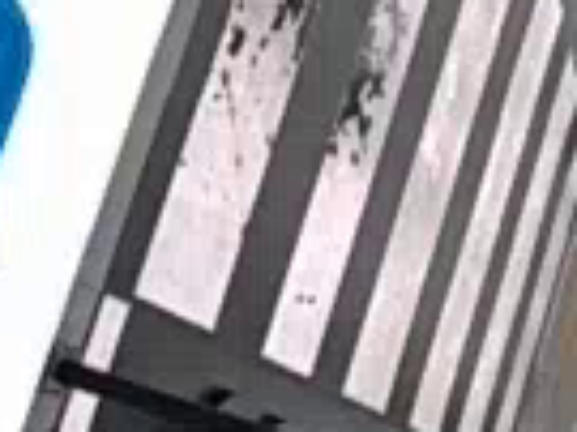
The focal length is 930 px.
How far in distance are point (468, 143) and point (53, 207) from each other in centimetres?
362.4

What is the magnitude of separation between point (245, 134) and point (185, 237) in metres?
0.320

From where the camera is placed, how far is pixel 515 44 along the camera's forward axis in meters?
4.289

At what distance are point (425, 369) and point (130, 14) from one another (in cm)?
379.7

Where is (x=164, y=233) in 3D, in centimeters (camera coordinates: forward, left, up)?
(205.9, 28.2, -3.8)

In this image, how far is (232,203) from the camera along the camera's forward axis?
2310mm

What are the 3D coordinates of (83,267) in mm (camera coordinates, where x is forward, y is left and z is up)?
(1806, 410, -102)

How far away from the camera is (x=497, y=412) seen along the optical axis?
5.795 metres

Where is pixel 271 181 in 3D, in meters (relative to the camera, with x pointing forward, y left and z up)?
(2.482, 0.056, 0.089)

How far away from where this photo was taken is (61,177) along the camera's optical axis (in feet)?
1.663

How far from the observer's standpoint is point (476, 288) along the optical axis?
4637 mm

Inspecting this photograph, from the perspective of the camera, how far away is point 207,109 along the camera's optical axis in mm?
2118

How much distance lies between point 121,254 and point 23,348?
1.438 metres

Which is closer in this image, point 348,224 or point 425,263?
point 348,224

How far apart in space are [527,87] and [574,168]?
1726 millimetres

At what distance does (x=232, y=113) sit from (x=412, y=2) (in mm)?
1121

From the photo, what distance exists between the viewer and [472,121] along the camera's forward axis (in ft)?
13.087

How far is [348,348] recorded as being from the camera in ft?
10.680

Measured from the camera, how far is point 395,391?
3.867m
